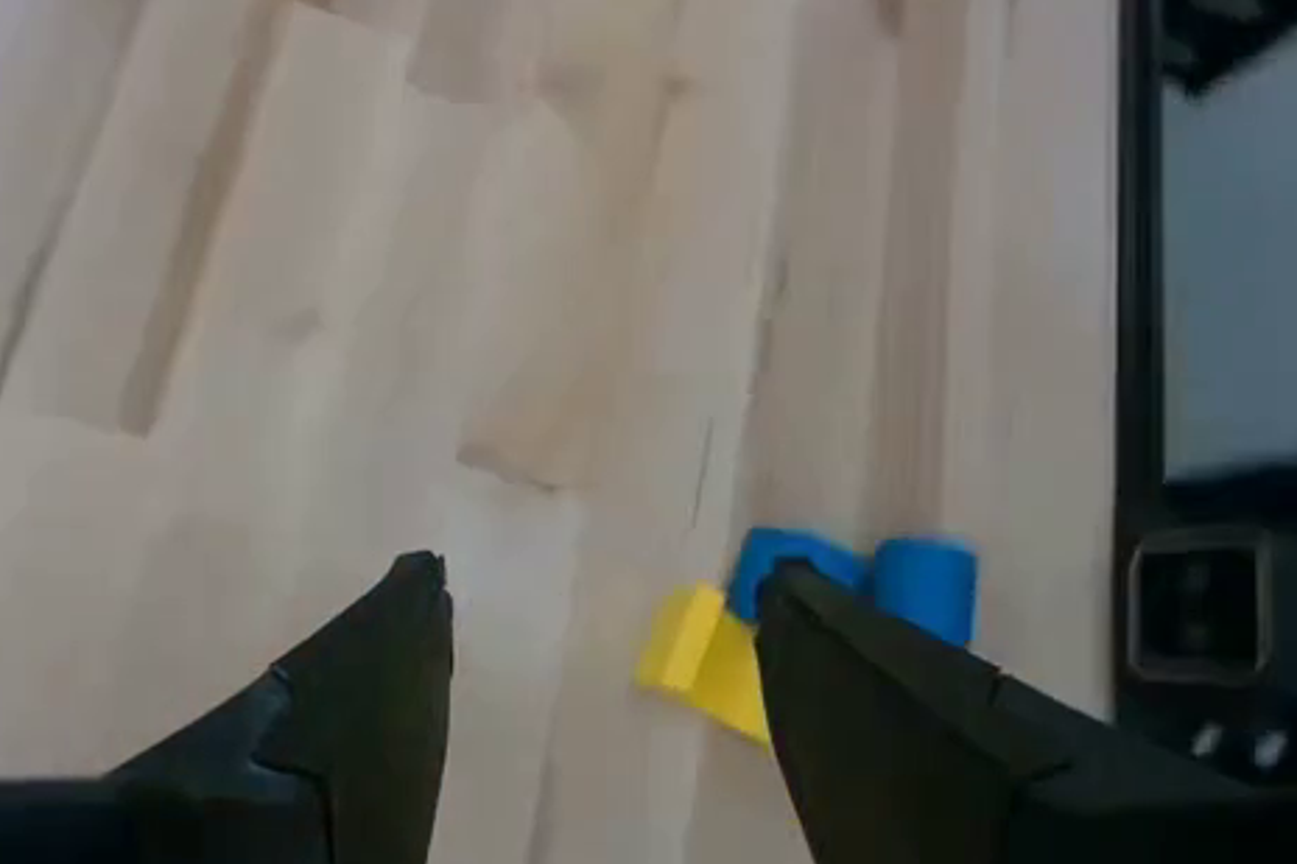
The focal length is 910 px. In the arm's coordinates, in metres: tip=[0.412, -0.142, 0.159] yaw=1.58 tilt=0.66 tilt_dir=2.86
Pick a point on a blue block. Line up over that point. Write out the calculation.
Blue block: pixel (923, 569)
Spot straight below the gripper: (440, 654)
Error right in the picture: about 0.141 m
Error up in the picture: about 0.026 m
Picture right, in the arm's axes = (cos(yaw), sin(yaw)) = (cos(1.58), sin(1.58)) = (-0.009, 1.000)
Picture up, in the arm's axes = (-sin(yaw), cos(yaw)) = (-1.000, -0.009)
Move = error right * picture right + error up * picture up = 0.141 * (-0.009, 1.000) + 0.026 * (-1.000, -0.009) = (-0.027, 0.141) m
Target = tip + move = (0.412, -0.142) + (-0.027, 0.141) = (0.385, -0.001) m
Distance to move = sqrt((-0.027)^2 + 0.141^2) = 0.144 m
Already lined up (within 0.02 m)? 0.144 >= 0.02, so no
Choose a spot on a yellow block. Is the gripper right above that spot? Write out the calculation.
Yellow block: pixel (700, 664)
Spot straight below the gripper: (440, 654)
Error right in the picture: about 0.071 m
Error up in the picture: about -0.003 m
Picture right, in the arm's axes = (cos(yaw), sin(yaw)) = (cos(1.58), sin(1.58)) = (-0.009, 1.000)
Picture up, in the arm's axes = (-sin(yaw), cos(yaw)) = (-1.000, -0.009)
Move = error right * picture right + error up * picture up = 0.071 * (-0.009, 1.000) + (-0.003) * (-1.000, -0.009) = (0.002, 0.071) m
Target = tip + move = (0.412, -0.142) + (0.002, 0.071) = (0.414, -0.071) m
Distance to move = sqrt(0.002^2 + 0.071^2) = 0.071 m
Lined up (within 0.02 m)? 0.071 >= 0.02, so no
